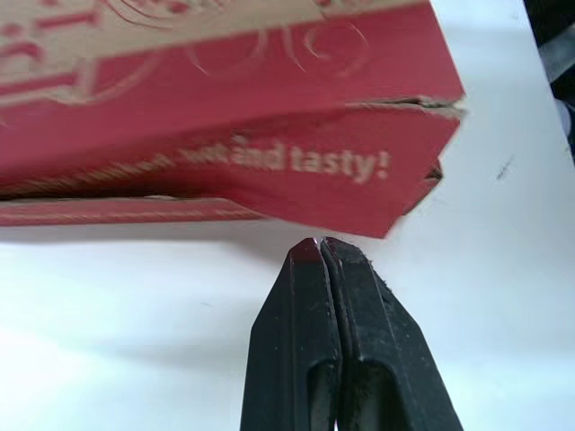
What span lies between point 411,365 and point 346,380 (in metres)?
0.011

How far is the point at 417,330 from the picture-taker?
6.5 centimetres

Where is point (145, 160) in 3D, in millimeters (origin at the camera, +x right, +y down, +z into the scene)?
(-51, -20, 125)

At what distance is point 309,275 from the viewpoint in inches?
2.84

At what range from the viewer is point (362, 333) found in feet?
0.201

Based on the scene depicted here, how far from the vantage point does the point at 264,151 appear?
0.111 m

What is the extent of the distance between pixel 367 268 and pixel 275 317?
2.2 centimetres

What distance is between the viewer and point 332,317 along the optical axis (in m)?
0.065

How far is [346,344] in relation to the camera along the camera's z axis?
6.1cm

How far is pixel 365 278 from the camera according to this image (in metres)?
0.072

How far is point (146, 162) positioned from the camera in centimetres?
12.6

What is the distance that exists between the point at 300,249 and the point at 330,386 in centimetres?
3.2

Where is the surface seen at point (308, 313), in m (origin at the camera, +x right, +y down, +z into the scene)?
(0.004, 0.018, 0.065)

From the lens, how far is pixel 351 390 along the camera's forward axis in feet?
0.200

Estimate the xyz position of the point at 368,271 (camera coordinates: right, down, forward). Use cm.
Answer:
(1.7, 1.2, 7.4)
